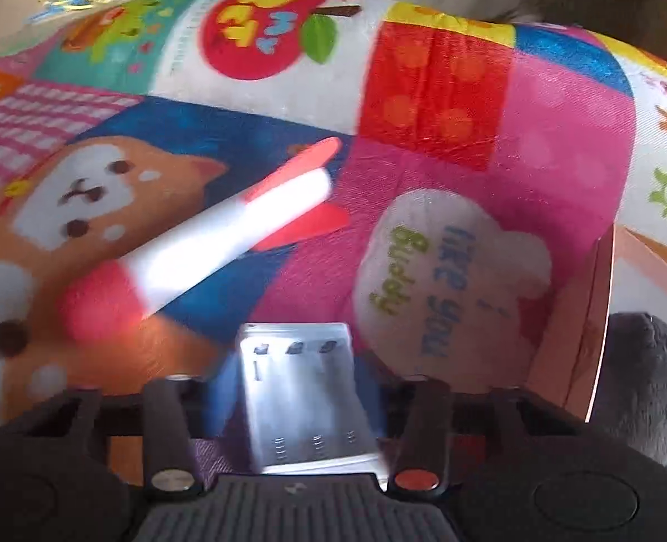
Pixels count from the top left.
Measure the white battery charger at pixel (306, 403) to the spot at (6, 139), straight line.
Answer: 320 mm
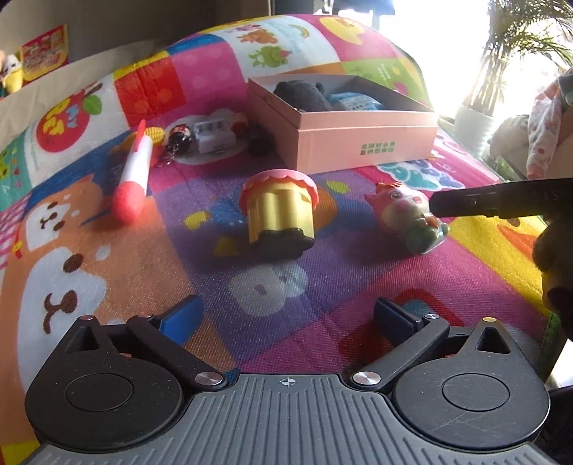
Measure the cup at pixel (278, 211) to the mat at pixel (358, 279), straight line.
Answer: 69 mm
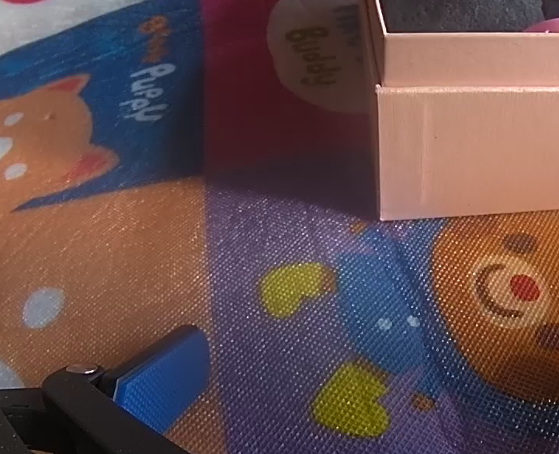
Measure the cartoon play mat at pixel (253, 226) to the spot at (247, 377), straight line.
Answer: 62 mm
